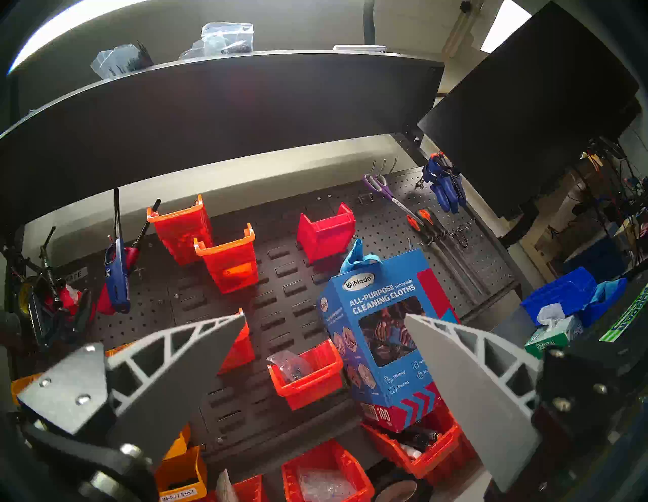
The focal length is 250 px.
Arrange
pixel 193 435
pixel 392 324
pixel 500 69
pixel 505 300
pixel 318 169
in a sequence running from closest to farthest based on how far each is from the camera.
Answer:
pixel 392 324 → pixel 193 435 → pixel 500 69 → pixel 505 300 → pixel 318 169

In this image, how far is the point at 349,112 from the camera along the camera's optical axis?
2.458 ft

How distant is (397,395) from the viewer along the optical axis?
1.064ft

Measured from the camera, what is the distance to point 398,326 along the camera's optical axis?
367mm

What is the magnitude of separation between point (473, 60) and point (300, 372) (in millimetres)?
1506

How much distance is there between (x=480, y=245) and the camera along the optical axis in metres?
0.750

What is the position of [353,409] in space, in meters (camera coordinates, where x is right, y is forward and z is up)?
(0.061, 0.466, -0.314)

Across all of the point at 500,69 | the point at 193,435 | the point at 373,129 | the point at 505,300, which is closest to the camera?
the point at 193,435

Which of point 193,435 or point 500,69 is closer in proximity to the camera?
point 193,435

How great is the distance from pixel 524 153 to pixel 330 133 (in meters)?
0.559

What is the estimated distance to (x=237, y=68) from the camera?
0.494m

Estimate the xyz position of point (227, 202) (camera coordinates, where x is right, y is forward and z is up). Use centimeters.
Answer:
(-31.6, 79.3, 16.5)

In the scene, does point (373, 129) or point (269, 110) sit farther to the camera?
point (373, 129)

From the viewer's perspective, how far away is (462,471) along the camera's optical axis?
34.8 cm

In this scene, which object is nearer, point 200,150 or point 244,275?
point 244,275

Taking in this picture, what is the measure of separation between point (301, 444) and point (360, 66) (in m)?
0.903

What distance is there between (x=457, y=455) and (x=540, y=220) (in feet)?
2.981

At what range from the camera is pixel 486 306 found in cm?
64.7

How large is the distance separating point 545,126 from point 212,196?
95.9 centimetres

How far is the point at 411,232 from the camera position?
71.8cm

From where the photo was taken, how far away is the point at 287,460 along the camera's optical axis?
0.405 m

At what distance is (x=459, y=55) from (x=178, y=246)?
59.37 inches

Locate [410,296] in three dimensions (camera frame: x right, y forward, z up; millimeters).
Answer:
(142, 393, -71)
